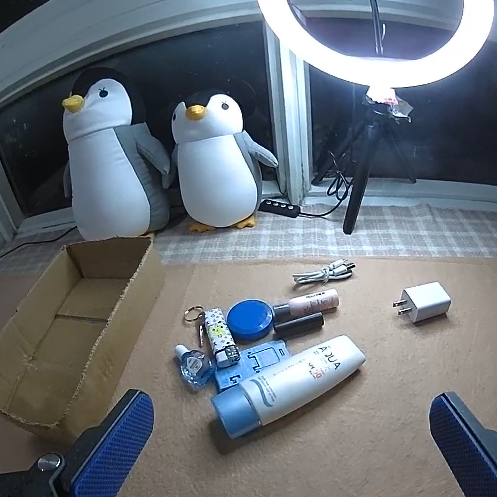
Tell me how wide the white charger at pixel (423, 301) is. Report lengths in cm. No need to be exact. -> 4 centimetres
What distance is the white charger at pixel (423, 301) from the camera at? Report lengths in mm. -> 337 millimetres
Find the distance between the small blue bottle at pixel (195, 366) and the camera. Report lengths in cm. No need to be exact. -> 30 centimetres
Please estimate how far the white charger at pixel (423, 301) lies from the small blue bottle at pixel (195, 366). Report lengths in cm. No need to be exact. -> 24 centimetres
